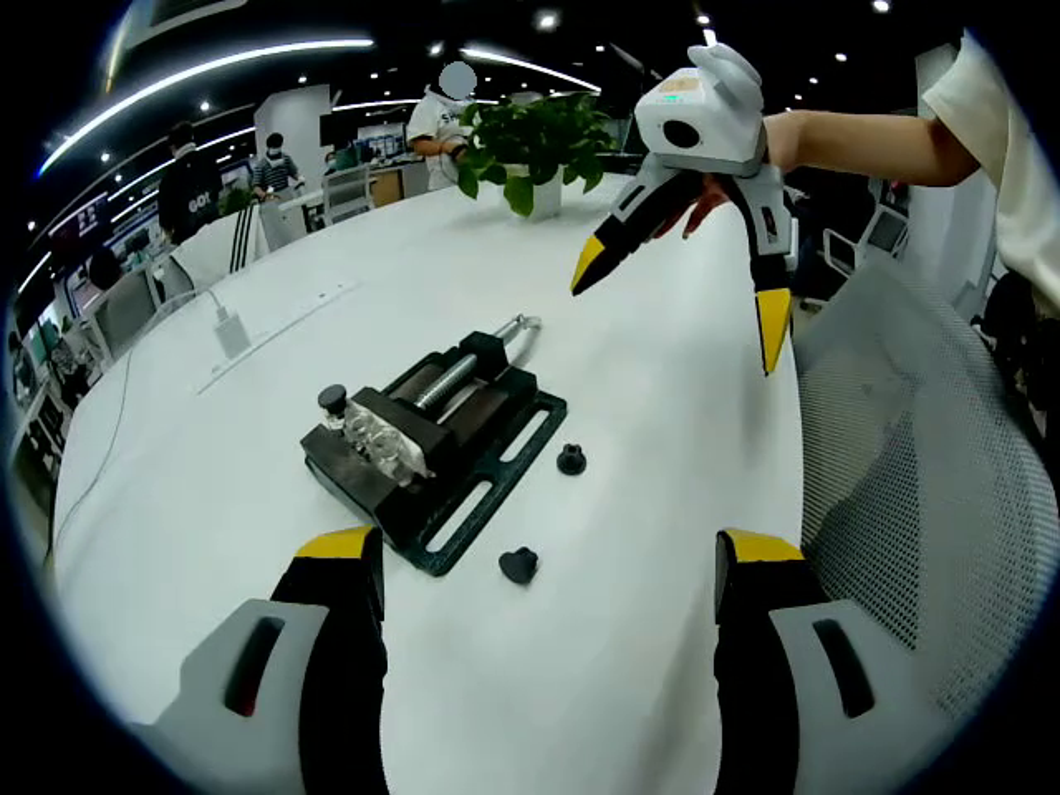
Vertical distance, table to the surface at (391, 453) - 46 millimetres
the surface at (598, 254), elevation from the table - 93 millimetres
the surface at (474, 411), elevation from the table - 26 millimetres
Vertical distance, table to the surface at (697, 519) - 0 millimetres
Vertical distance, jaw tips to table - 59 millimetres
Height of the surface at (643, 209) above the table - 131 millimetres
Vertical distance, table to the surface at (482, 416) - 26 millimetres
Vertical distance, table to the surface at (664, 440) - 0 millimetres
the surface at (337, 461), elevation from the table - 43 millimetres
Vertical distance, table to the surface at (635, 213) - 127 millimetres
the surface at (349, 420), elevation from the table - 52 millimetres
